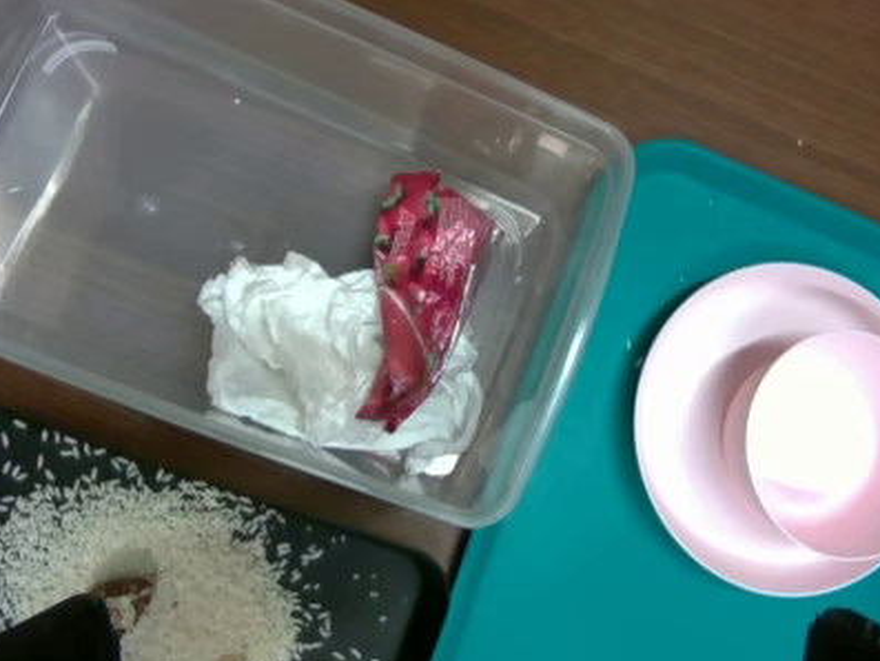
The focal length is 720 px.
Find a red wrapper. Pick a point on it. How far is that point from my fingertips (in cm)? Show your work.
Where the fingertips would meet: at (456, 636), depth ≈ 9.5 cm
Red wrapper: at (433, 227), depth ≈ 35.9 cm
Forward = object depth − fingertip depth = 35.9 − 9.5 = 26.4 cm
Right of the fingertips ≈ -1.4 cm
Down from the fingertips ≈ -11.0 cm
Straight-line distance = √(forward² + right² + down²) = √(26.4² + (-1.4)² + (-11.0)²) = 28.6 cm
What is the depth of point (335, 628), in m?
0.38
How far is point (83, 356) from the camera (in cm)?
36.7
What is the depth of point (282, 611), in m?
0.37
